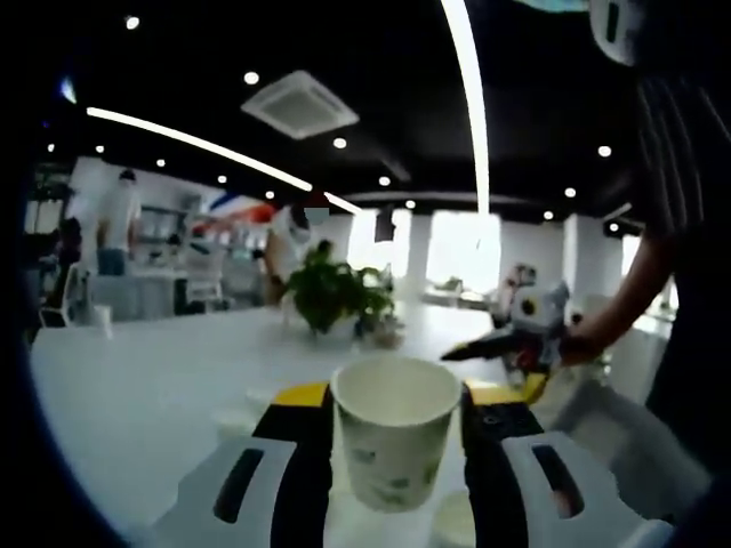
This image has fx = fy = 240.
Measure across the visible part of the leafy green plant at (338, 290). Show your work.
Actual size ≈ 29.9 cm
Edges: (299, 312), (377, 269)
Size in pixels = √((377 − 299)² + (312 − 269)²) = 89 px
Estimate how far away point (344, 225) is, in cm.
621.3
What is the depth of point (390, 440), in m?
0.084
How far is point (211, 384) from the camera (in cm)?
37.8
